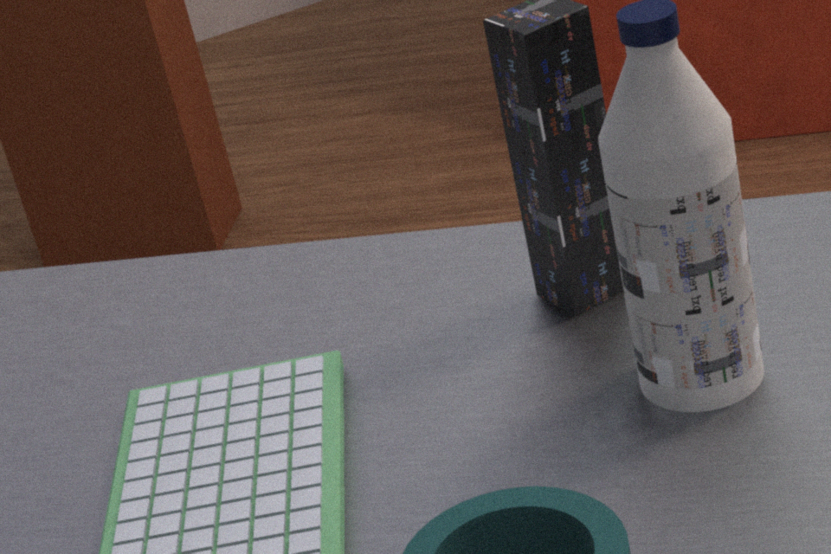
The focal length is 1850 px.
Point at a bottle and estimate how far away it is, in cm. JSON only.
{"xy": [679, 222], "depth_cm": 93.6}
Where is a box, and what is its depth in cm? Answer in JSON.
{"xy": [557, 147], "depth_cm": 105.4}
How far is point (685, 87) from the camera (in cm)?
92.0
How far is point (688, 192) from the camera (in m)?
0.928
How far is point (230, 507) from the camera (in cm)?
97.3
